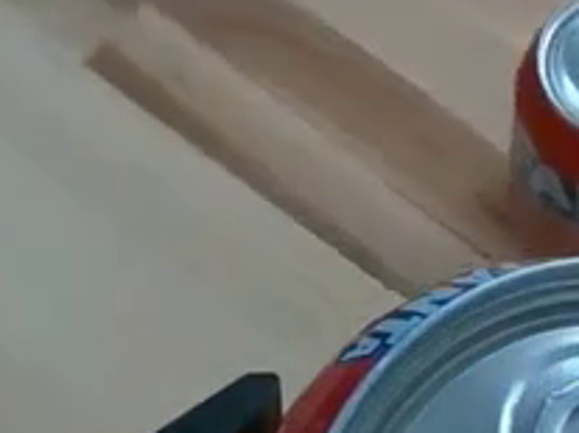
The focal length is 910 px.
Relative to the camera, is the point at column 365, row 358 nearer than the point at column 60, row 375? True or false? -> True
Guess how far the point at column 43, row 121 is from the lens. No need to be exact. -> About 10 in
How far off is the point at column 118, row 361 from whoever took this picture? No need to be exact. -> About 9 in
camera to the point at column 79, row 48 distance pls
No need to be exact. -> About 18 in
